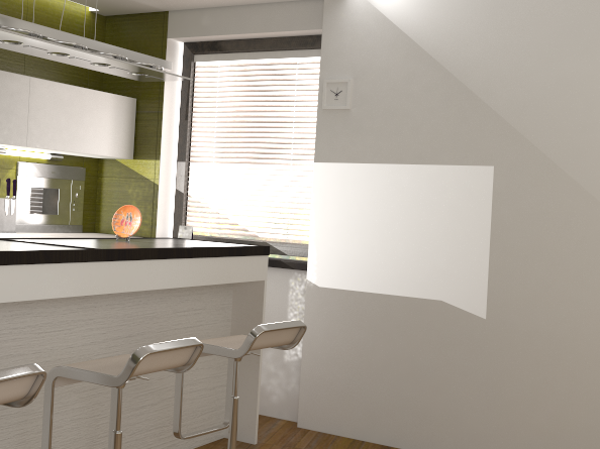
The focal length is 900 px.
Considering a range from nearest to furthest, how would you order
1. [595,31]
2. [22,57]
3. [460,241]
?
[595,31] → [460,241] → [22,57]

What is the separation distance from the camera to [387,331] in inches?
209

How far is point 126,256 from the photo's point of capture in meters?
3.92

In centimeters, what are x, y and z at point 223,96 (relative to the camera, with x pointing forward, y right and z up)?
(619, -53, 89)

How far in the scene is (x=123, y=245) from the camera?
4228 mm

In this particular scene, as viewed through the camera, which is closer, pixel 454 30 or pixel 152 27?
pixel 454 30

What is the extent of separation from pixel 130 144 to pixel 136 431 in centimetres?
247

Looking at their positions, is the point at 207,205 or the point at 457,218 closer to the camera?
the point at 457,218

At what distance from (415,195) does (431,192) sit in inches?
3.8

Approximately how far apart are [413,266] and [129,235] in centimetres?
166

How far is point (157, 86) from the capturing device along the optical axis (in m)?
6.22

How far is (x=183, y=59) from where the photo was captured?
6.31 m

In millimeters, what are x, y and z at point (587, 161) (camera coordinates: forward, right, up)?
(4810, 1479, 323)

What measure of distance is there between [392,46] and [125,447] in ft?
8.94

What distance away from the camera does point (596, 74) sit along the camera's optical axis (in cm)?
480

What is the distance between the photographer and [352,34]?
214 inches

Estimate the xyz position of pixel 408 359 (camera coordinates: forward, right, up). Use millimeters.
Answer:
(5242, 621, -781)

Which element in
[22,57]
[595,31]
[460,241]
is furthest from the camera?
[22,57]

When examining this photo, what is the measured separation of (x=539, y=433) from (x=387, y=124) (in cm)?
191

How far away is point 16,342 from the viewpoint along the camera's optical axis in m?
3.63

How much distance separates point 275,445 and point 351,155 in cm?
176

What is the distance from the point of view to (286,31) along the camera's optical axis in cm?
577
